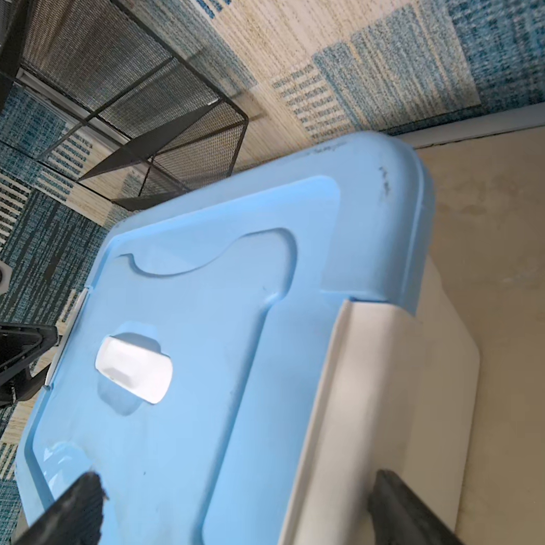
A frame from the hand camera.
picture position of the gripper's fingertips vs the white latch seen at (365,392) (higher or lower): Lower.
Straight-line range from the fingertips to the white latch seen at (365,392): 4.6 centimeters.
